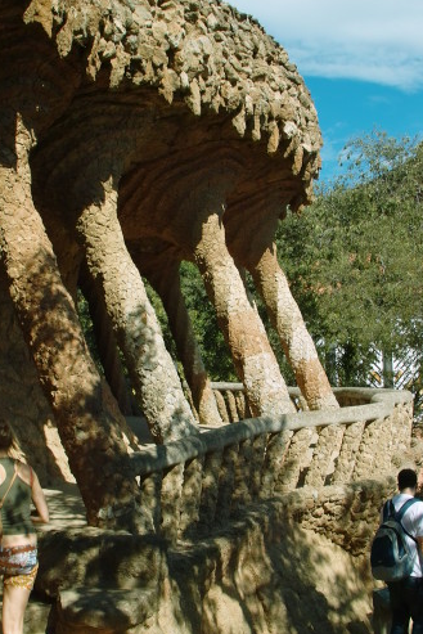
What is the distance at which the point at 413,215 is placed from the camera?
2297 centimetres

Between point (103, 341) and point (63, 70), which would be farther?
point (103, 341)

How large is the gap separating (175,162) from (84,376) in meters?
3.86

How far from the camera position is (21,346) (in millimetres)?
8331

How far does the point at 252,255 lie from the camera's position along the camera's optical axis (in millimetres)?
11025

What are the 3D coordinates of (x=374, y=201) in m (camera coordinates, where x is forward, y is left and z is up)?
(23.79, -4.21, 2.98)

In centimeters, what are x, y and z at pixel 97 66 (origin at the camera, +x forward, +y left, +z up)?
(629, 77, 168)

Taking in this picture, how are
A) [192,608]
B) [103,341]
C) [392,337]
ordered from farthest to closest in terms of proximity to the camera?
1. [392,337]
2. [103,341]
3. [192,608]

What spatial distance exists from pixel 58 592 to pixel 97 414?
1.14 metres

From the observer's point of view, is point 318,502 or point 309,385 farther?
point 309,385

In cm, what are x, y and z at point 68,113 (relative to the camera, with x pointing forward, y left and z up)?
(699, 107, 152)

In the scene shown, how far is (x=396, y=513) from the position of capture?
6.02m

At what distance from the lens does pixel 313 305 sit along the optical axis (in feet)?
63.4

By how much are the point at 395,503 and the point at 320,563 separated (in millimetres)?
1998

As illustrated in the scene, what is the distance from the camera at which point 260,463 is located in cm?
738

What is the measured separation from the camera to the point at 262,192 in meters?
10.7

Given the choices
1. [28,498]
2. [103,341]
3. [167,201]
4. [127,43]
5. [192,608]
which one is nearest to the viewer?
[28,498]

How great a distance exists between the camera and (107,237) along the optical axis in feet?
23.8

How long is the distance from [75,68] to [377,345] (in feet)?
40.8

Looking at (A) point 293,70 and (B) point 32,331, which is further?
(A) point 293,70

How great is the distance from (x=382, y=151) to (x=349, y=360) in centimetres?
802

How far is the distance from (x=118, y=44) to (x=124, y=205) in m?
3.07

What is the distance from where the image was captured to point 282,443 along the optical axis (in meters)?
7.57
